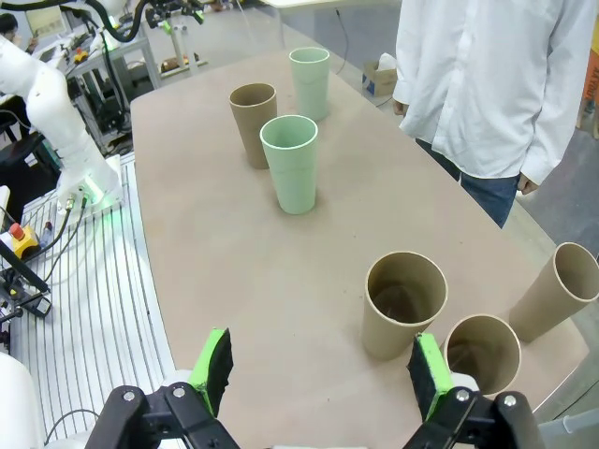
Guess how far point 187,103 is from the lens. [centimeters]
88.3

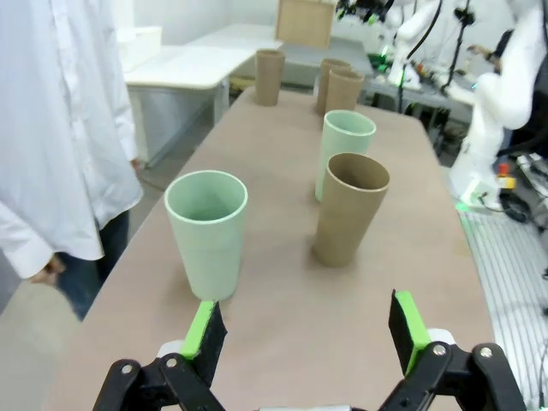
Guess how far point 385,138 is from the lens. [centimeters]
82.3

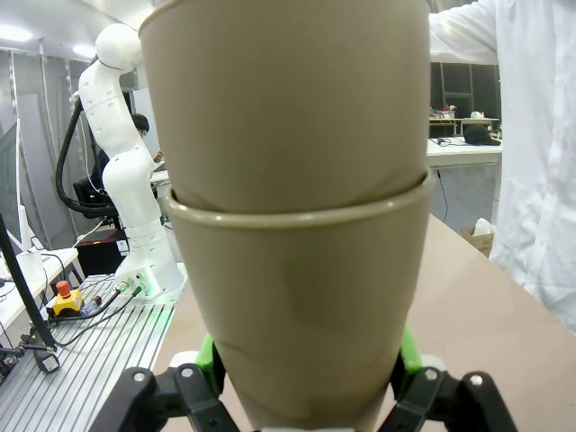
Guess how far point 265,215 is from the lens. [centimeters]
6.5

